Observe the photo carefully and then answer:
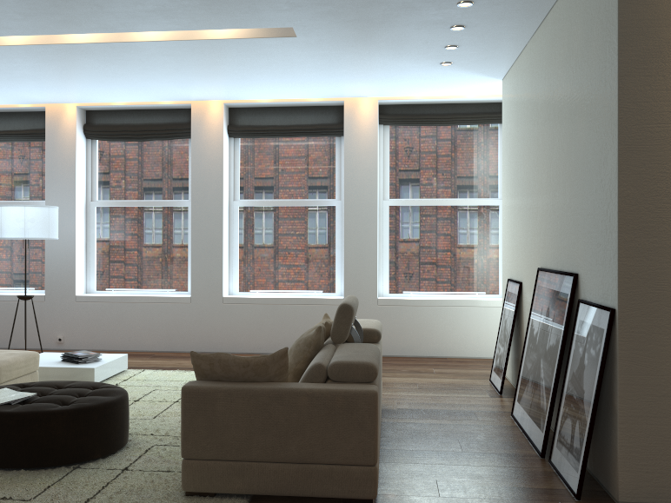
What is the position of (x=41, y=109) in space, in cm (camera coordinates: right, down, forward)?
(-368, -178, 945)

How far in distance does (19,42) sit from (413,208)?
4832 mm

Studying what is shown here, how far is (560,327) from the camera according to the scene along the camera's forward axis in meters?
4.94

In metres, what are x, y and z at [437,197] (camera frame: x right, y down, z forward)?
(1.23, -0.65, 9.37)

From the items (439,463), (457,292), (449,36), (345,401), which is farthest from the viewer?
(457,292)

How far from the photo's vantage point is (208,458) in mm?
3900

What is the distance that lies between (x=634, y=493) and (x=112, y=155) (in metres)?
7.53

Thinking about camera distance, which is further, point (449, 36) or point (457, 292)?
point (457, 292)

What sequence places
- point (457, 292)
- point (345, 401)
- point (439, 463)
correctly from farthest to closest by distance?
point (457, 292), point (439, 463), point (345, 401)

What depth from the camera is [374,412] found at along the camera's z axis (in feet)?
12.6

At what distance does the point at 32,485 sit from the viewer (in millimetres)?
4068

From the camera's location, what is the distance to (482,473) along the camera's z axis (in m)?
4.49

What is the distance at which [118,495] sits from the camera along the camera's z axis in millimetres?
3919

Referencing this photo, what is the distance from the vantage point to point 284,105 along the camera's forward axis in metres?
9.33

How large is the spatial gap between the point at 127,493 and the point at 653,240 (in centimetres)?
297

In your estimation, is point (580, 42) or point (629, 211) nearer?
point (629, 211)

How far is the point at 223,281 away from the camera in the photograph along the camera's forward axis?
9.22 metres

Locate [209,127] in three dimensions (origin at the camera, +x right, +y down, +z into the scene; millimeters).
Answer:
(-1508, -1493, 9172)

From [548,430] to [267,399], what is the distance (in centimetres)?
193

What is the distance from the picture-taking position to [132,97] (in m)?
8.76

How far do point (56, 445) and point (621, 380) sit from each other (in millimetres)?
3094

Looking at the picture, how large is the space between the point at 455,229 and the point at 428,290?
80cm

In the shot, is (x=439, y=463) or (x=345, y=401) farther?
(x=439, y=463)
